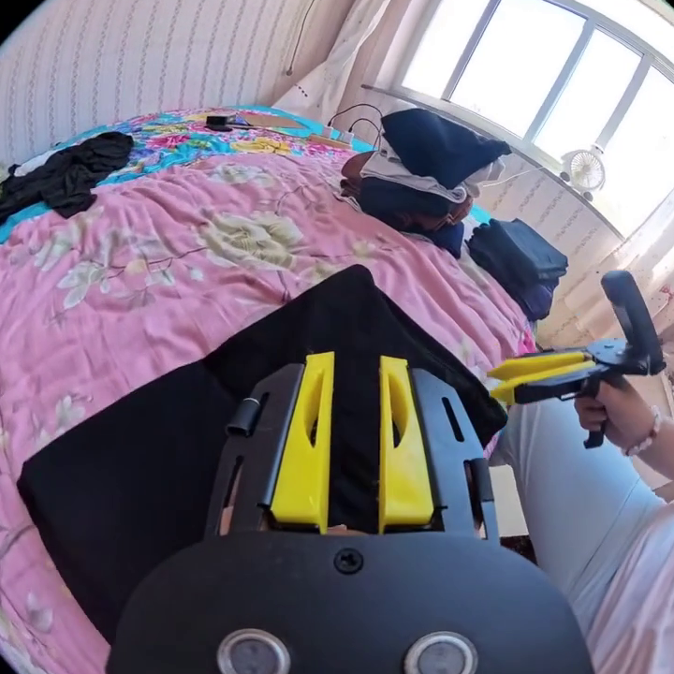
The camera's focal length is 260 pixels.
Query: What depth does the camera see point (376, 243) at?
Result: Roughly 44.9 centimetres from the viewpoint.
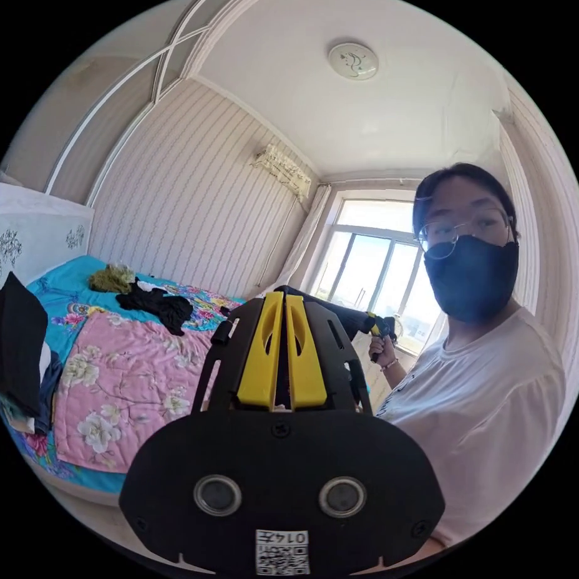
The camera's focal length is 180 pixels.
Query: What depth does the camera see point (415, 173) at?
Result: Roughly 159.9 centimetres from the viewpoint.
